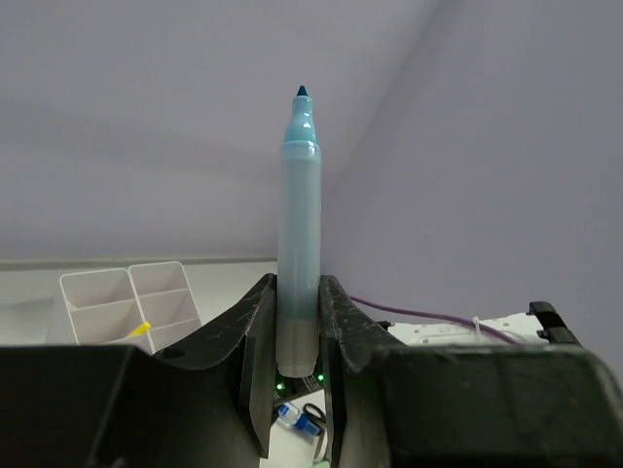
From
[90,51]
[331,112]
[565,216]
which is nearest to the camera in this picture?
[90,51]

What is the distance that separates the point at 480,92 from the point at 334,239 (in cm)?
52.9

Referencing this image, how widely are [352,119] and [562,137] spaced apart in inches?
18.73

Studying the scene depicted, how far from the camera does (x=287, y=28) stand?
28.40 inches

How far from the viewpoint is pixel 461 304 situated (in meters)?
0.868

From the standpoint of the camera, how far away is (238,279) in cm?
94.7

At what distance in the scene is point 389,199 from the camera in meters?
0.995

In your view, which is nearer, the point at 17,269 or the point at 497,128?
the point at 17,269

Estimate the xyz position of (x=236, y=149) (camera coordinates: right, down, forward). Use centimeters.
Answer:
(-17.0, -19.4, 82.5)

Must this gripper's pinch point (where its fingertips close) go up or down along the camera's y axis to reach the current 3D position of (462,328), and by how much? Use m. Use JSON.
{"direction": "down", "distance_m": 0.091}

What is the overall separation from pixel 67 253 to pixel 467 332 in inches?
28.60

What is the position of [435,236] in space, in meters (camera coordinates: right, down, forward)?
(0.290, -0.007, 0.910)

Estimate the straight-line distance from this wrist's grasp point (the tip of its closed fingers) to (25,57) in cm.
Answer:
59.3

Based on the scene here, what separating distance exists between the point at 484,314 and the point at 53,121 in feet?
2.910

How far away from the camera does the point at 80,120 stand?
604mm

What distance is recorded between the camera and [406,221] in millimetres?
962

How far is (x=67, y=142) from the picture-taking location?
24.16 inches

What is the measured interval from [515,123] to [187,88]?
660mm

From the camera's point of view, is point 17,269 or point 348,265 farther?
point 348,265

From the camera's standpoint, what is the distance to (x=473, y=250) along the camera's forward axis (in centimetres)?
85.1

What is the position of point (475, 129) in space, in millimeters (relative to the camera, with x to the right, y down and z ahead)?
(361, -246, 847)

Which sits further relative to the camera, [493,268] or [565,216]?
[493,268]

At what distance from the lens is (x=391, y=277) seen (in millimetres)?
989

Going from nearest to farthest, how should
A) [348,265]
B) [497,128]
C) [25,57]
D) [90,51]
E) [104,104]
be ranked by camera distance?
1. [25,57]
2. [90,51]
3. [104,104]
4. [497,128]
5. [348,265]

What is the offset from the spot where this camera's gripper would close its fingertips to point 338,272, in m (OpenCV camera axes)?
(0.075, 0.079, 0.956)

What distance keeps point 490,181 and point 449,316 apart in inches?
12.22

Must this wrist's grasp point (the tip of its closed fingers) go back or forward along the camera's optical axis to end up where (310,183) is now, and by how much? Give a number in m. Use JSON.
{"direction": "back", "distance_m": 0.018}
